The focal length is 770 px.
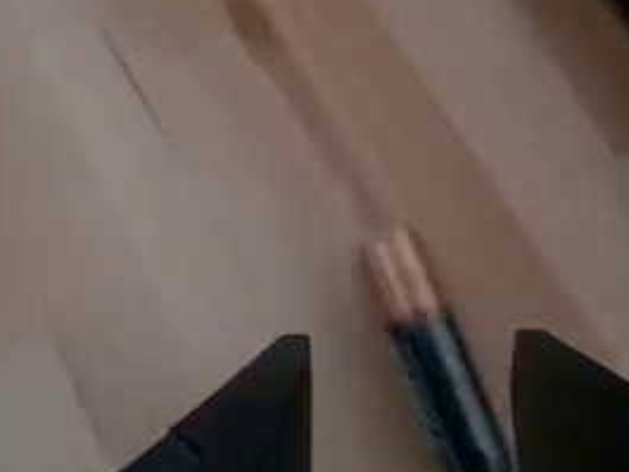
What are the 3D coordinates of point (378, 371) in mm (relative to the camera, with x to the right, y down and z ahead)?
(12, 26, 149)

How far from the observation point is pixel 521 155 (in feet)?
0.51

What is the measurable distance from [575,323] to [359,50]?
69 millimetres

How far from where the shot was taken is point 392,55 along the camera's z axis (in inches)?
6.28

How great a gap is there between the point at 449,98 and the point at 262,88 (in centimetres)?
3.8

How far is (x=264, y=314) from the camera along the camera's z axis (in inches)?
6.00

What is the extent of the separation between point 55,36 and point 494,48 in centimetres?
9.3

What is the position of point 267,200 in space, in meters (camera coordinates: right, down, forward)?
(-0.010, -0.007, 0.156)

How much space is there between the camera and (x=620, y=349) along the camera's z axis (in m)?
0.15

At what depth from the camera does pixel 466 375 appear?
0.14 metres

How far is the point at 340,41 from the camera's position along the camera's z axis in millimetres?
161

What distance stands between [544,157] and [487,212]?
0.052 ft

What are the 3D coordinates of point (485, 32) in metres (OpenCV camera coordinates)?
(0.035, -0.042, 0.159)

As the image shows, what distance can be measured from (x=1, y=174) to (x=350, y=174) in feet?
0.24

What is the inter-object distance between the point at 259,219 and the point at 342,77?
0.112 ft

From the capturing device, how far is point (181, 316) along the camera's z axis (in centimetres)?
15.4

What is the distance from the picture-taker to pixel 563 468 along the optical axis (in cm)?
8.1

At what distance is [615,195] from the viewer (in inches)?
5.94
